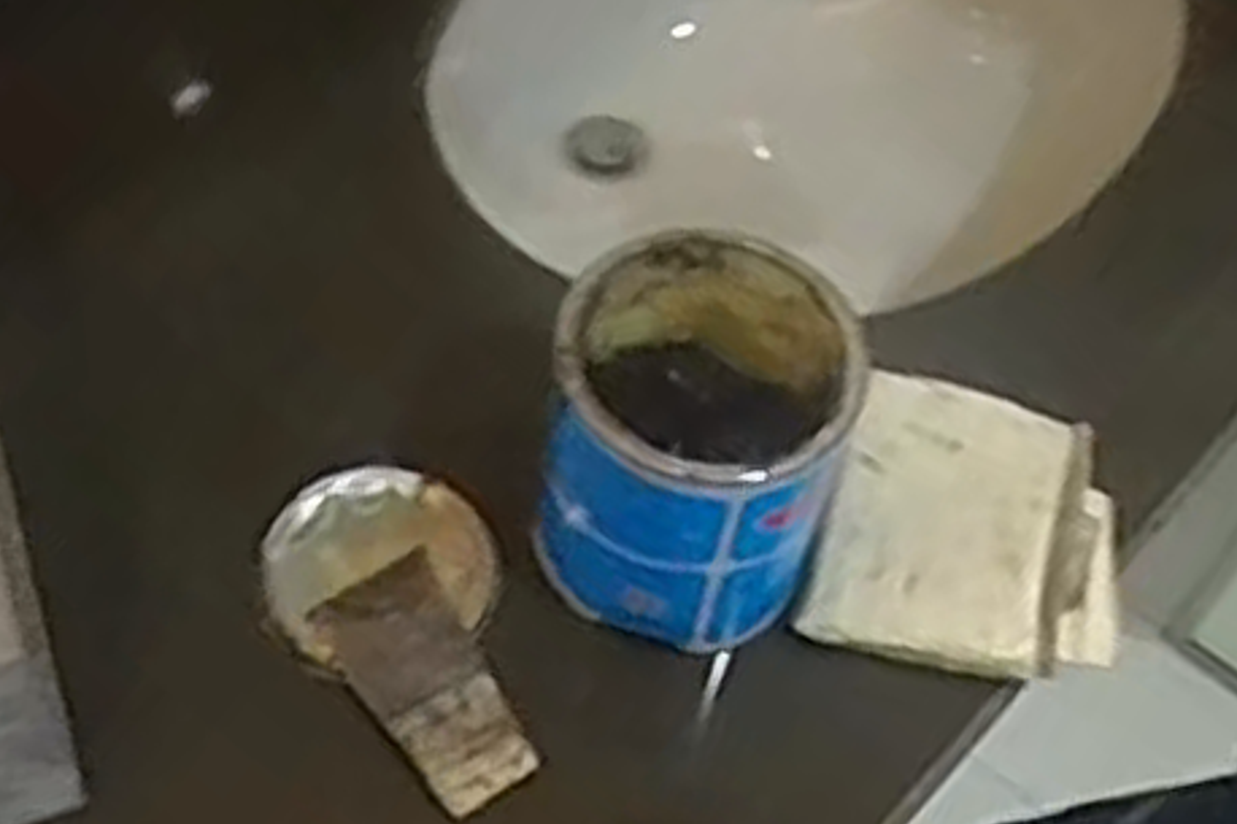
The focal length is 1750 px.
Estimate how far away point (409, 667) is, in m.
0.661
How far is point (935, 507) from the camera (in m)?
0.687
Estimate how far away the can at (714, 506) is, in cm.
65.2
